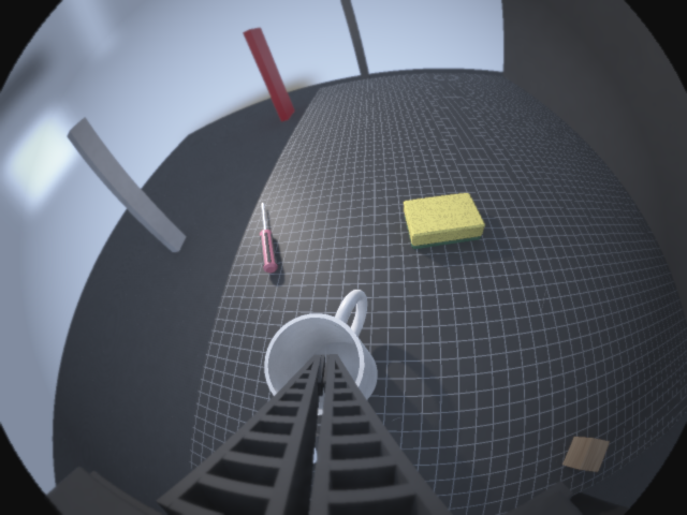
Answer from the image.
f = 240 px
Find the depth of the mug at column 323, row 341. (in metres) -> 0.216 m
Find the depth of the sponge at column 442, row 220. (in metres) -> 0.249 m
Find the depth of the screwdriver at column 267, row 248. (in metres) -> 0.301 m
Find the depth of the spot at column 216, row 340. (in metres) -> 0.262 m
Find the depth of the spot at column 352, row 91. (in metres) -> 0.654 m
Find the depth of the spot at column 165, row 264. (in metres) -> 1.606 m
